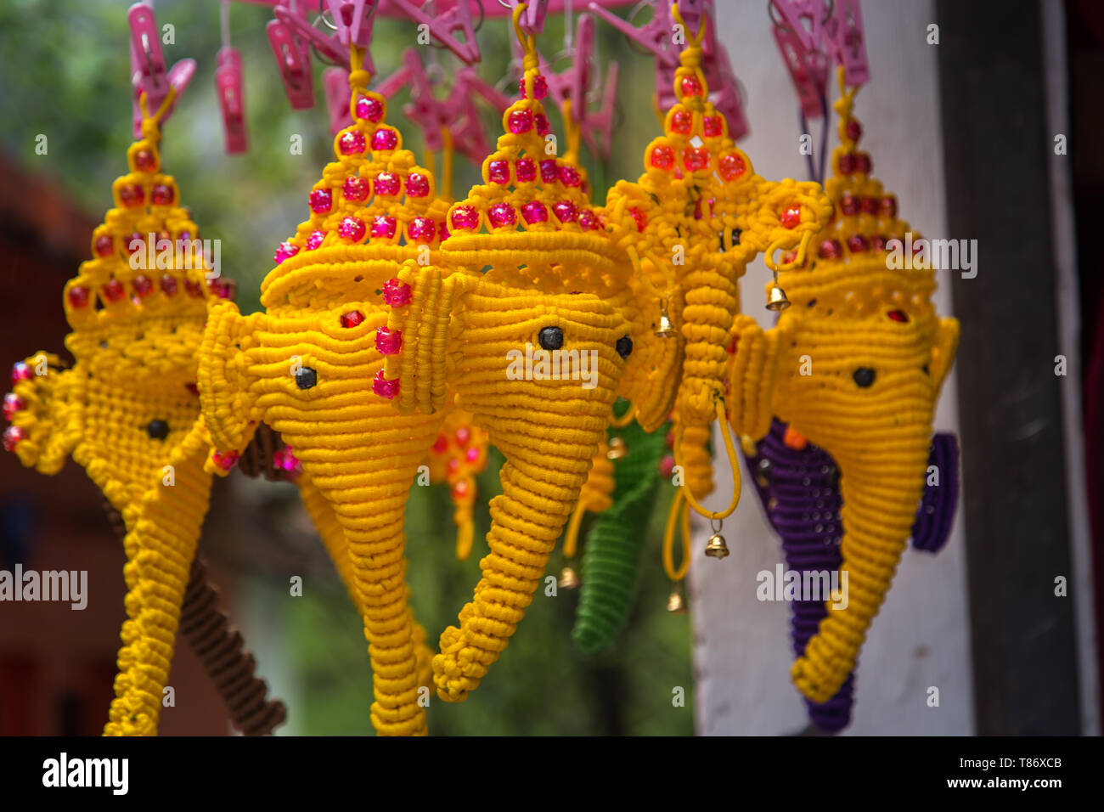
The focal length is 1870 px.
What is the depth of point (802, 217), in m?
0.80
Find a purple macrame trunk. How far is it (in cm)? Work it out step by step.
Location: (823, 530)
Endpoints: (813, 723), (829, 455)
Size in pixels = sqrt((829 - 813)**2 + (723 - 455)**2) = 268 px
Real size ~ 13.0 cm
Distance from the camera = focal length * real size / size in pixels = 1870 * 13.0 / 268 = 90.7 cm
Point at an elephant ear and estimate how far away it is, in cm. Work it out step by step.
Location: (225, 378)
Endpoints: (221, 300), (228, 450)
Size in pixels = sqrt((228 - 221)**2 + (450 - 300)**2) = 150 px
Real size ~ 6.3 cm
Distance from the camera = focal length * real size / size in pixels = 1870 * 6.3 / 150 = 78.5 cm
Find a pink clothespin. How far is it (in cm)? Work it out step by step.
Location: (231, 98)
Endpoints: (227, 47), (236, 151)
Size in pixels = sqrt((236 - 227)**2 + (151 - 47)**2) = 104 px
Real size ~ 5.2 cm
Distance from the camera = focal length * real size / size in pixels = 1870 * 5.2 / 104 = 93.5 cm
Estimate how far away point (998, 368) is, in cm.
106.7
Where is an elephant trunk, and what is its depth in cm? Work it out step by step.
Location: (867, 548)
Endpoints: (818, 701), (904, 429)
Size in pixels = sqrt((904 - 818)**2 + (701 - 429)**2) = 285 px
Real size ~ 13.0 cm
Distance from the camera = focal length * real size / size in pixels = 1870 * 13.0 / 285 = 85.3 cm
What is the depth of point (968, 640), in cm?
110.2
